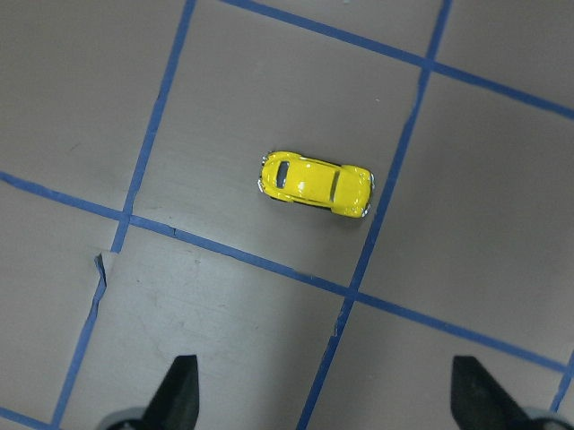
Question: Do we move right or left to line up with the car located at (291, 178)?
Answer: Confirmed: left.

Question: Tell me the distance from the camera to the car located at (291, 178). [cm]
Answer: Looks like 38.5 centimeters.

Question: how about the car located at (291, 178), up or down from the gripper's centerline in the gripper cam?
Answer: Up, in the image.

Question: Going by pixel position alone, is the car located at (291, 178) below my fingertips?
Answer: No.

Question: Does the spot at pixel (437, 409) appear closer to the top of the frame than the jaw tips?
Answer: No.

